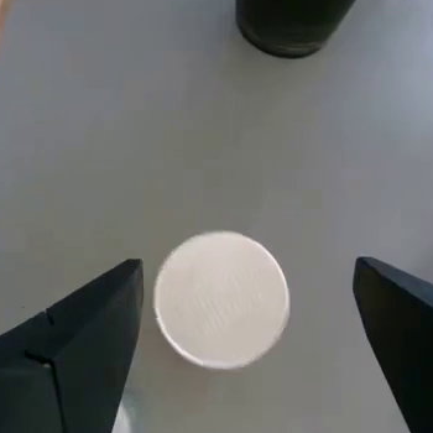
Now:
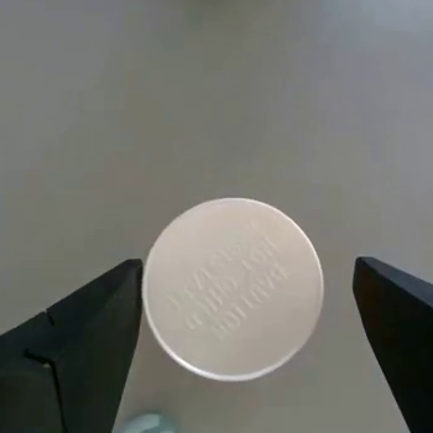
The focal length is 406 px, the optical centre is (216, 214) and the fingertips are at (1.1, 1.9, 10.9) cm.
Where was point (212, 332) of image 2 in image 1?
[202, 327]
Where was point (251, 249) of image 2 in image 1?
[239, 271]
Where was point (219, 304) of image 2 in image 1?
[210, 309]
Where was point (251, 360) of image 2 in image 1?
[230, 352]
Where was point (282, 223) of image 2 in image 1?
[264, 256]
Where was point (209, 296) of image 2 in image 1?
[203, 301]
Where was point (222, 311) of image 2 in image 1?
[211, 313]
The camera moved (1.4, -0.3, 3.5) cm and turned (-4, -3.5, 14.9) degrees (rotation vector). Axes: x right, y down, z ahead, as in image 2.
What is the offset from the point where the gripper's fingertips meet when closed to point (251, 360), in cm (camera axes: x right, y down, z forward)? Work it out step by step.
In image 1: (230, 352)
Lens distortion: small
Without the rotation = (230, 352) rotated by (4, 3.5, -14.9) degrees = (285, 311)
Disparity in y = 311 - 360 = -49 px
Pixels from centre = 311 - 214 = 97 px
Depth = (focal length * move down - pixels from centre * move ahead) / disparity = (406 * (-0.3) - 97 * 3.5) / (-49) = (-121.8 - 339.5) / (-49) = -461.3 / (-49) = 9.4 cm
Right of the camera = (x - centre x) * depth / focal length = (251 - 216) * 9.4 / 406 = 0.8 cm
Down from the camera = (y - centre y) * depth / focal length = (360 - 214) * 9.4 / 406 = 3.4 cm
Offset = (right, down, depth) - fingertips = (0.8, 3.4, 9.4) - (1.1, 1.9, 10.9) = (-0.3, 1.5, -1.5) cm
Between the fingers? yes
